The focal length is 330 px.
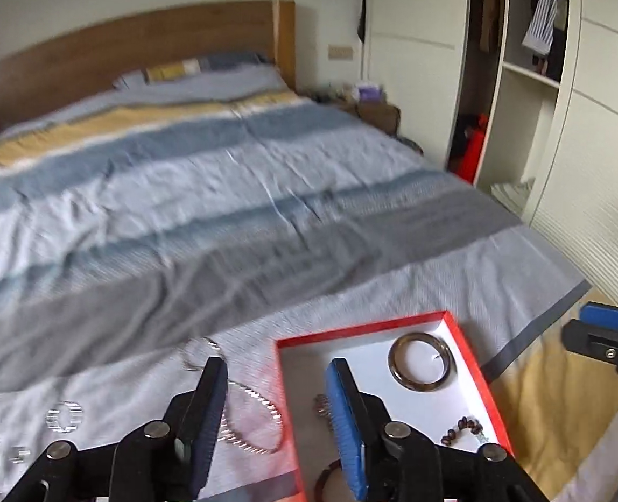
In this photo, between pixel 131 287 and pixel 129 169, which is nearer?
pixel 131 287

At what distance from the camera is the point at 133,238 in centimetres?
51.1

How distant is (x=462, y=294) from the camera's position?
43.5cm

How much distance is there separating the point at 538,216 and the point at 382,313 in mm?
1134

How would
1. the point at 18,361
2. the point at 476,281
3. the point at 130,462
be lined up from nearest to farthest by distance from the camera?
the point at 130,462 → the point at 18,361 → the point at 476,281

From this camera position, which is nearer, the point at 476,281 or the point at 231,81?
the point at 476,281

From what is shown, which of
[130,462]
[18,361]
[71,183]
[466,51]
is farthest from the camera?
[466,51]

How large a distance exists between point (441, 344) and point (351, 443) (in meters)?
0.322

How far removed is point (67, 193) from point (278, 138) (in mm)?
587

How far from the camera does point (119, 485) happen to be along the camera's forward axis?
47mm

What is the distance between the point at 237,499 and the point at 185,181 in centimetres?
62.4

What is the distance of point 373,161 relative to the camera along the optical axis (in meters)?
0.788

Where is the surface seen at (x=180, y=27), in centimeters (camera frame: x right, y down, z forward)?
(-58.0, -111.1, 125.7)

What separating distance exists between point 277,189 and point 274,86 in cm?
93.4

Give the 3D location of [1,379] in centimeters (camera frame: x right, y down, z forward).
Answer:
(-39.3, 15.6, 26.3)

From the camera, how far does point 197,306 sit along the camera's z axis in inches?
15.72

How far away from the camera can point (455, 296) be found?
430mm

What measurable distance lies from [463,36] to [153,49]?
1.425m

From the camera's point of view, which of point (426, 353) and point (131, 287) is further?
point (131, 287)

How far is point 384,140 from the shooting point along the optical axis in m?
0.906

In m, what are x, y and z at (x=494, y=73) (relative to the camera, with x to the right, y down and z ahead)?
(0.945, -0.898, 1.298)

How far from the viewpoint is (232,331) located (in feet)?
1.222

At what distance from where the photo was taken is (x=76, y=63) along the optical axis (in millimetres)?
1104
